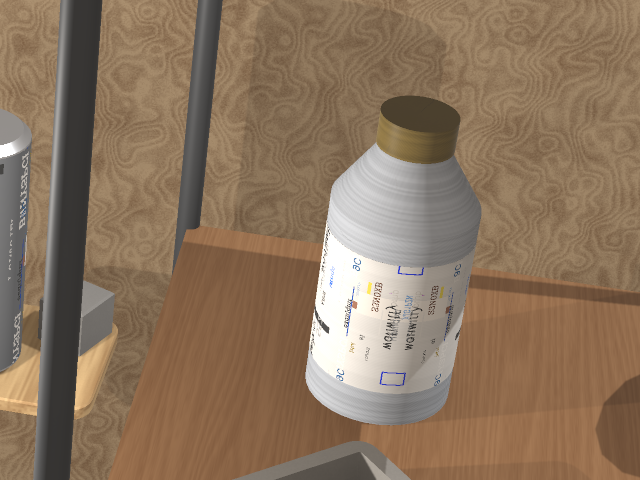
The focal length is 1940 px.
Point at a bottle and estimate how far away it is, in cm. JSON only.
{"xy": [395, 270], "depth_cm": 71.9}
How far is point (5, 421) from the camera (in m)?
1.52
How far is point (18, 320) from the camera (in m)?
0.99
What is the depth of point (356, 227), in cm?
71.8
